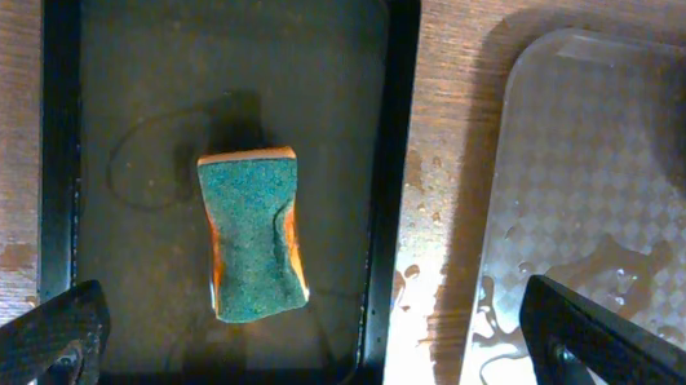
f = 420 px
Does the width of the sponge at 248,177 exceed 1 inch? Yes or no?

yes

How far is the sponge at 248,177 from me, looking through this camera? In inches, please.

That's 8.8 inches.

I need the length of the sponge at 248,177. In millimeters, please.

My estimate is 93 millimeters.

